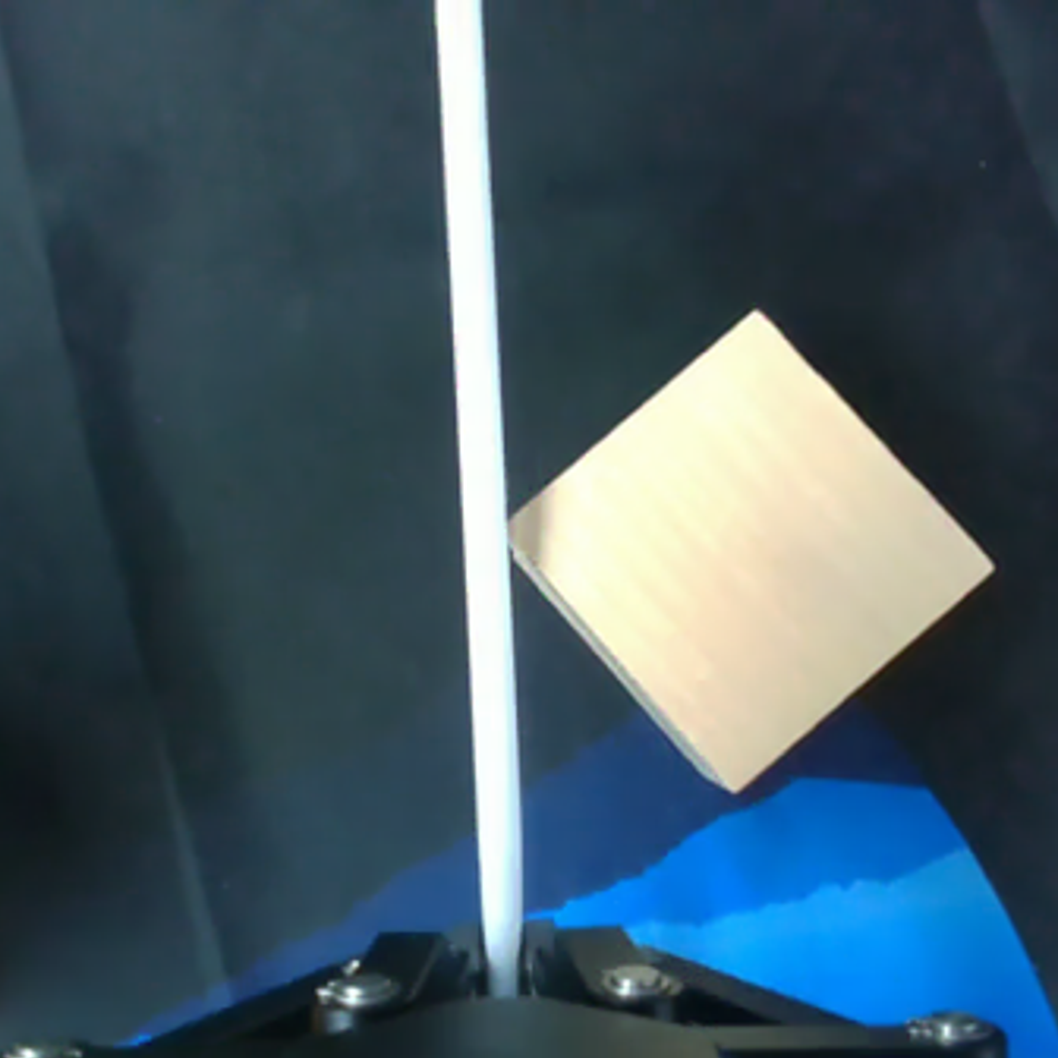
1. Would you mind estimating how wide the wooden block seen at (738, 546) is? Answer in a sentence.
Side to side, the width of the wooden block seen at (738, 546) is about 0.059 metres.
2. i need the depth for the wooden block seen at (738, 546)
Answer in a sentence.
From where the picture was taken, the wooden block seen at (738, 546) is about 0.239 metres away.
